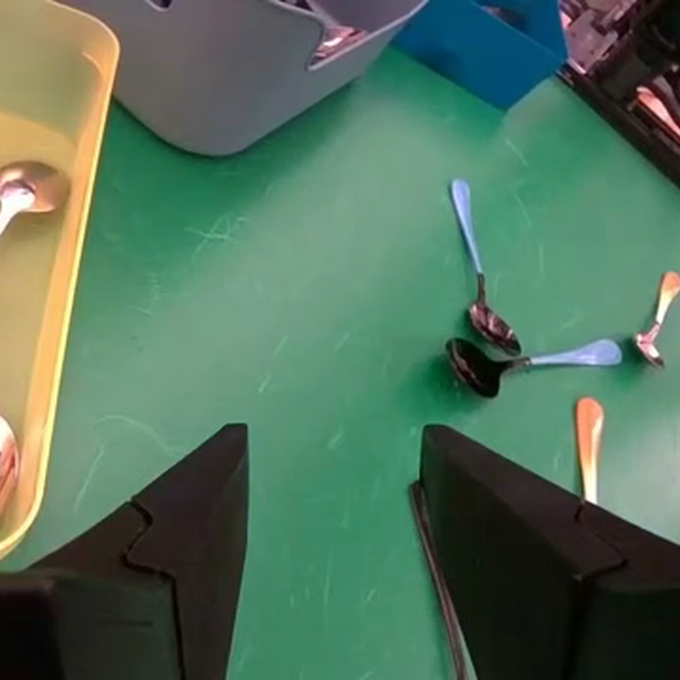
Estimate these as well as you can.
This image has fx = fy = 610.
Relative to the orange-handled spoon near x=33, y=187, which way, right or left in the camera view, is the gripper's sideways misalignment?
Answer: right
If the orange-handled spoon near x=33, y=187 and the dark metal spoon near x=490, y=323 were packed into a tray keeping their left-to-right order from the photo, which end would the dark metal spoon near x=490, y=323 go in, left or right?
Answer: right
In the camera's view, shifting the gripper which way, right or left, would narrow the sideways gap to the dark metal spoon near x=490, y=323?
Answer: right
Suppose the image is mirrored top-to-bottom; is the orange-handled spoon near x=33, y=187 then positioned lower in it than the dark metal spoon near x=490, y=323?
Answer: yes
